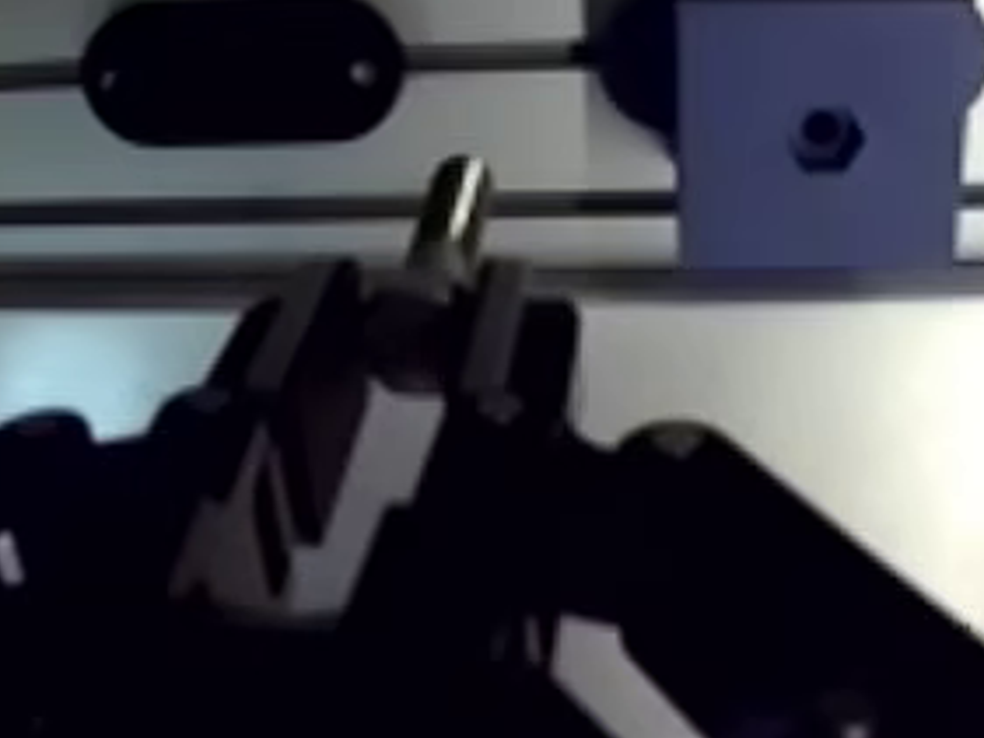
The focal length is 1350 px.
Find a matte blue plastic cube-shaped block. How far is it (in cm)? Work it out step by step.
Position in the image: (831, 36)
Edge pixels: (680, 104), (970, 98)
Apparent span = √((970 - 680)² + (104 - 98)²) = 290 px
True span ≈ 7.4 cm
Distance = focal length · true span / apparent span = 1350 · 7.4 / 290 = 34.4 cm
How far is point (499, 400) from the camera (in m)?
0.14
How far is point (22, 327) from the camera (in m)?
0.43
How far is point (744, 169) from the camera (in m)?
0.34
